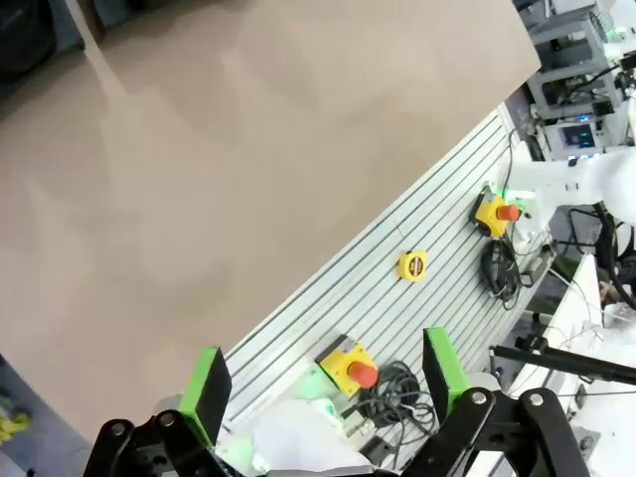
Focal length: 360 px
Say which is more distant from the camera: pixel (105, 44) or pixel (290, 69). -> Pixel (290, 69)
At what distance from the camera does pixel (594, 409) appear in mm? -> ~1033mm
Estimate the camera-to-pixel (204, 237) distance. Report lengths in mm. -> ~387mm
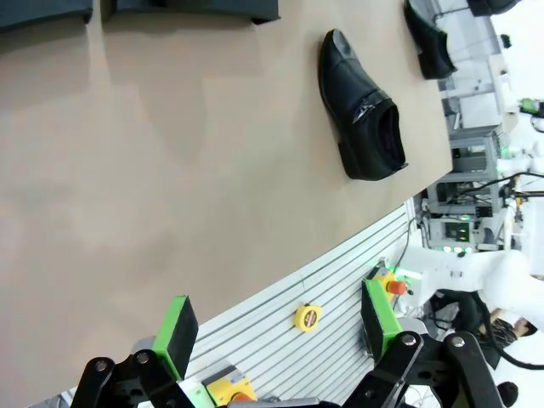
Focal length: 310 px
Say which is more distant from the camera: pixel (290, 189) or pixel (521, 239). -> Pixel (521, 239)
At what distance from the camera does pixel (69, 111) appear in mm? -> ~261mm
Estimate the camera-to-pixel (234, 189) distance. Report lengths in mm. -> ~392mm
